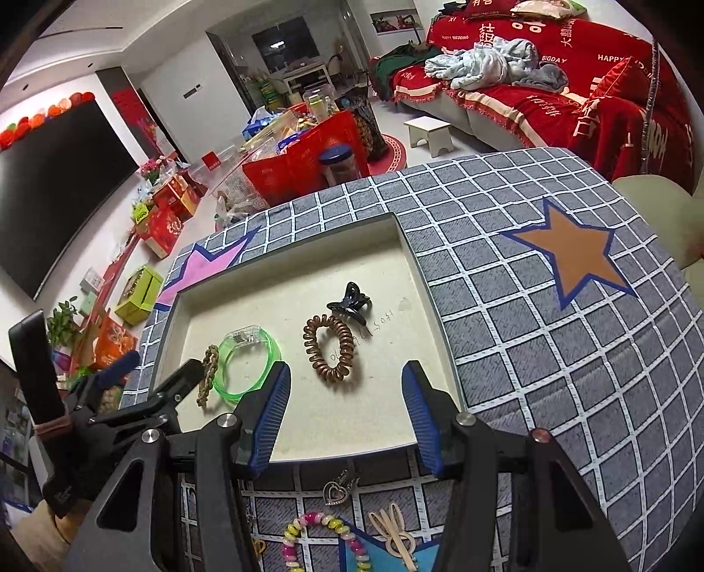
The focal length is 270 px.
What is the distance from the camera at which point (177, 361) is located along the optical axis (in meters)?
0.280

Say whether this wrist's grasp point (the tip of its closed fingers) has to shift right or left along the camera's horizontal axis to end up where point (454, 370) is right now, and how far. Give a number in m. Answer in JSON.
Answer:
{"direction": "right", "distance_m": 0.066}

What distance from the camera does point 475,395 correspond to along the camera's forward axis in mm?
168

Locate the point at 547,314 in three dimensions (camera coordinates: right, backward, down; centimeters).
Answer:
(16.9, -17.9, 1.1)

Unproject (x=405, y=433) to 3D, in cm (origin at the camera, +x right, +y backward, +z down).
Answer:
(4.2, -16.9, 9.2)

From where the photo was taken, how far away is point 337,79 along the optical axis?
4.057m

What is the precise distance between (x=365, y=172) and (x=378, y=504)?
31.18 inches

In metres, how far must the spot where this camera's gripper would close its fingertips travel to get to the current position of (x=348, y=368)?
0.083

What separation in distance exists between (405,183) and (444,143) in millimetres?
1393

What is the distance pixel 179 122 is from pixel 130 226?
2729 mm

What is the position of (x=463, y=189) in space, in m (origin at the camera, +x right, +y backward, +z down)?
(0.155, -0.307, -0.145)

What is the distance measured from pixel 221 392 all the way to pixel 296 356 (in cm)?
8.0

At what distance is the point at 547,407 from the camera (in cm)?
14.1

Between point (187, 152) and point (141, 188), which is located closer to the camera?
point (141, 188)

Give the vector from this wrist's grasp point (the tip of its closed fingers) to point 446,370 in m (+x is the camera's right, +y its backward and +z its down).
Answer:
(0.070, -0.045, 0.011)

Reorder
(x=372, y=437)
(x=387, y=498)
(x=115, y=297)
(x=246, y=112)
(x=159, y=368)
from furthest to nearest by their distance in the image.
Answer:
(x=246, y=112), (x=115, y=297), (x=159, y=368), (x=372, y=437), (x=387, y=498)

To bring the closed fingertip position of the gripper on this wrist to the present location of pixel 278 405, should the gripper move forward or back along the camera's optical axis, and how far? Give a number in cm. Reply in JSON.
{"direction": "back", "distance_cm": 3.1}

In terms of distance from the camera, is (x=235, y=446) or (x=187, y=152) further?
(x=187, y=152)

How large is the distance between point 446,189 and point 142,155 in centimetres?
346.8

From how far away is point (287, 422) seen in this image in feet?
0.652

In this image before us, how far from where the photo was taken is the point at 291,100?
3.953 meters

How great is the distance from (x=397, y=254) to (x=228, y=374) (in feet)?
0.686

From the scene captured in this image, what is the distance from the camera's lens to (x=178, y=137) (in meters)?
3.359

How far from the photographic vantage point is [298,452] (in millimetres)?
181

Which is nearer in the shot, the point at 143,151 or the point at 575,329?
the point at 575,329

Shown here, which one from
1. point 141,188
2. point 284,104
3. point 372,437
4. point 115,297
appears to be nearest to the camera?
point 372,437

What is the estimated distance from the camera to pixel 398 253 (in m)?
0.269
